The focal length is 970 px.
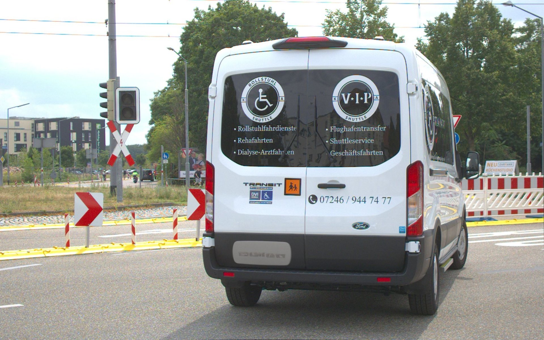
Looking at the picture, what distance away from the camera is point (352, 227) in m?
7.90

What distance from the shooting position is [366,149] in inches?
315

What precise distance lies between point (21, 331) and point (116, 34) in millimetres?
24872

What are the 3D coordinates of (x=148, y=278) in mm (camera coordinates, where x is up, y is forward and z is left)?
(-1316, 11543, 1448)

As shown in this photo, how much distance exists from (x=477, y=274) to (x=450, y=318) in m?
3.31

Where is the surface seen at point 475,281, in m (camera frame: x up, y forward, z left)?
(-1.34, 11.43, -2.42)

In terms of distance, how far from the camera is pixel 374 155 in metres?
7.90

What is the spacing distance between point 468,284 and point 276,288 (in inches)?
119

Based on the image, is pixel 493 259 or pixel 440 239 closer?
pixel 440 239

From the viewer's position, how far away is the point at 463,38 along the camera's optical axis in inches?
2229

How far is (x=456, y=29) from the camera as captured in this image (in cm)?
5699

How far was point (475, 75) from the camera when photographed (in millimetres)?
54399

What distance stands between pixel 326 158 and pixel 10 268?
18.6 ft

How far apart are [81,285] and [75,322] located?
7.73ft

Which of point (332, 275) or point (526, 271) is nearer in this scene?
point (332, 275)

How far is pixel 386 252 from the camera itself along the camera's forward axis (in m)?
7.87

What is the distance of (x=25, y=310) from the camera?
911 centimetres

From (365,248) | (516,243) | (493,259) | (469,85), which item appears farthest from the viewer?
(469,85)

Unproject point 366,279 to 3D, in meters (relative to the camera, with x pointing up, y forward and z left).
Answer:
(-0.93, 8.00, -0.79)

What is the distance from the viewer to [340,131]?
313 inches

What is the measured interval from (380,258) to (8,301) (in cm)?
408

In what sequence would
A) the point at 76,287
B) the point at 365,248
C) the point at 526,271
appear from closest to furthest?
the point at 365,248 < the point at 76,287 < the point at 526,271

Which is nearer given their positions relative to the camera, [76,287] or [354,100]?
[354,100]
